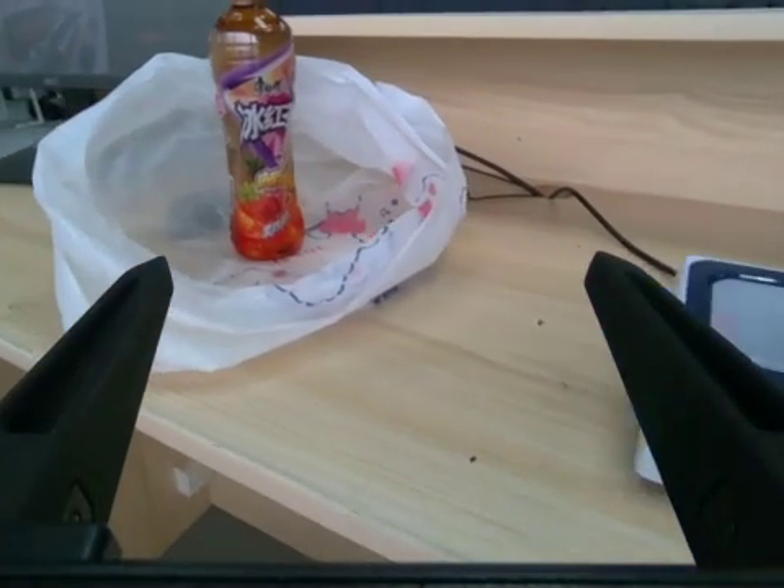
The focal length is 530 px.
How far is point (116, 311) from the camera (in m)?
0.098
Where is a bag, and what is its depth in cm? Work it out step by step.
Location: (129, 164)
Edge pixels: (53, 239), (456, 158)
Size in pixels = sqrt((456 - 53)^2 + (239 - 158)^2) = 411 px
Actual size: about 31.8 cm
Distance from the camera = focal length * actual size / size in pixels = 530 * 31.8 / 411 = 41.0 cm
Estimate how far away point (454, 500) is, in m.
0.252
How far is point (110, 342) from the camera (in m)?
0.091
